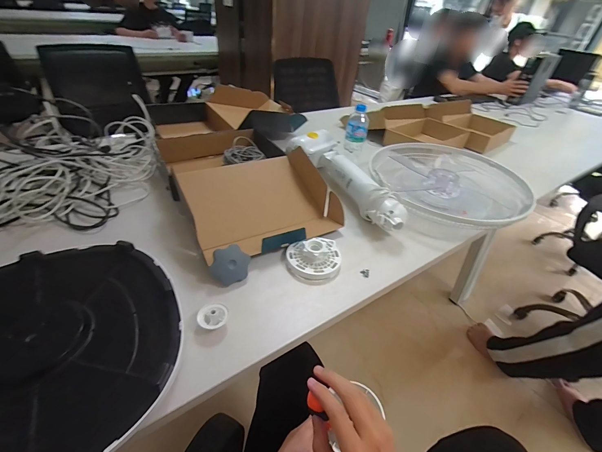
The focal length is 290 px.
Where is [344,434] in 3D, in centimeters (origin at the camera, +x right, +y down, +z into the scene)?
(4.4, 21.1, 29.2)

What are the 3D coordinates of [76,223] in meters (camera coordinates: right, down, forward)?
(-0.525, -0.005, 0.677)

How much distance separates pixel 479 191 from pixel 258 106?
1.02 metres

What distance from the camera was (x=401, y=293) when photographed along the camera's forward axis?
151.9 cm

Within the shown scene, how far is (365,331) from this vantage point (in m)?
1.34

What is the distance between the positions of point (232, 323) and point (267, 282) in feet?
0.36

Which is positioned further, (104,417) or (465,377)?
(465,377)

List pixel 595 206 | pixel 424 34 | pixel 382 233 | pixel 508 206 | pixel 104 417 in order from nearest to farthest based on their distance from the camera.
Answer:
pixel 104 417
pixel 382 233
pixel 508 206
pixel 595 206
pixel 424 34

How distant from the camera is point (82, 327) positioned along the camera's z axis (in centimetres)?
45.2

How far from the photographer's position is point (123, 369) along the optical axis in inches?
16.08

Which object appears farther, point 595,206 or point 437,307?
point 437,307

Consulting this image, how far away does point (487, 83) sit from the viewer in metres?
2.18

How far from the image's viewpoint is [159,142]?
882 millimetres

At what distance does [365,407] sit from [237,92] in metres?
1.31

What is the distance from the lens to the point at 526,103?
2.03 meters

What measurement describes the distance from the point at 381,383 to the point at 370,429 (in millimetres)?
1027

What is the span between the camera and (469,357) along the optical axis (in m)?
1.38

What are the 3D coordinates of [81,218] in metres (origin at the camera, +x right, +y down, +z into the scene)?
(-0.520, -0.018, 0.685)

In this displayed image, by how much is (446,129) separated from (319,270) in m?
1.11

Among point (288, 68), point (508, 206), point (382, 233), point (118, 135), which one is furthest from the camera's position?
point (288, 68)

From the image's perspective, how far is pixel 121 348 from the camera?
434 millimetres

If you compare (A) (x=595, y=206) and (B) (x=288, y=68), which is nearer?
(A) (x=595, y=206)

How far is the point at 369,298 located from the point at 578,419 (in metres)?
1.28
